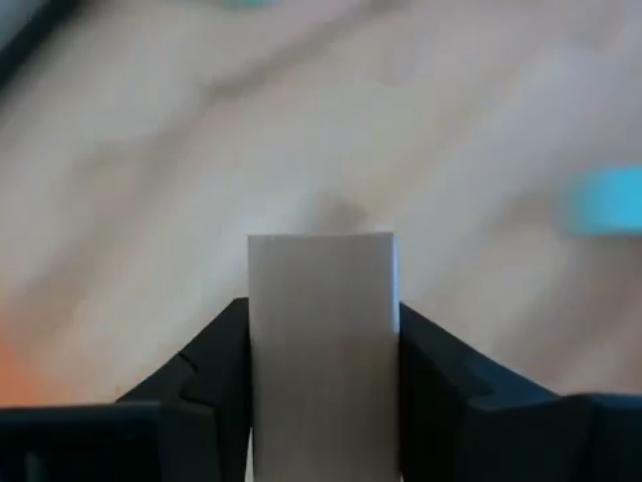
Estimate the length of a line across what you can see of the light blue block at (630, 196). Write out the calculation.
True size ≈ 3.7 cm
Opposite edges: (630, 168), (630, 234)
Apparent size = 234 − 168 = 66 px
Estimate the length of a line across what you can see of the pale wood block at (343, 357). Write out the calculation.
True size ≈ 2.8 cm
Opposite edges: (253, 360), (398, 356)
Apparent size = √((398 − 253)² + (360 − 356)²) = 145 px
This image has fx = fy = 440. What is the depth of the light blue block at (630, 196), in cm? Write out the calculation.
Distance = focal length × true size / apparent size = 440 × 3.7 / 66 = 24.7 cm
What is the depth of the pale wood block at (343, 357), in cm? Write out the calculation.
Distance = focal length × true size / apparent size = 440 × 2.8 / 145 = 8.5 cm
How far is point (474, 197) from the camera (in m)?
0.244
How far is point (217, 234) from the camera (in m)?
0.262
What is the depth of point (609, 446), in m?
0.038
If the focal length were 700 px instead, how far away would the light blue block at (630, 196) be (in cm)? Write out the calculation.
Distance = focal length × true size / apparent size = 700 × 3.7 / 66 = 39.2 cm
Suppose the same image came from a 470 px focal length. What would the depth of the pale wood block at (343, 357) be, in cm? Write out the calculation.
Distance = focal length × true size / apparent size = 470 × 2.8 / 145 = 9.1 cm
